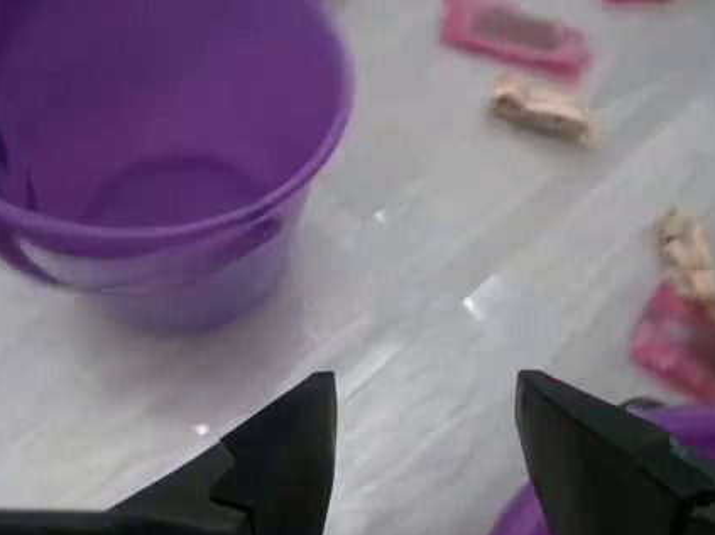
(1) What is the current distance between the fingertips and the pink packet @ (x=682, y=343), in centimetres?
Solution: 26 centimeters
(2) Gripper needs to go left or right to reach the purple bucket @ (x=119, y=125)?
Solution: left
(3) How far above or below the gripper's pointing line does the purple bucket @ (x=119, y=125) sit in the in-hand camera, in centimetres?
Solution: 5 centimeters up
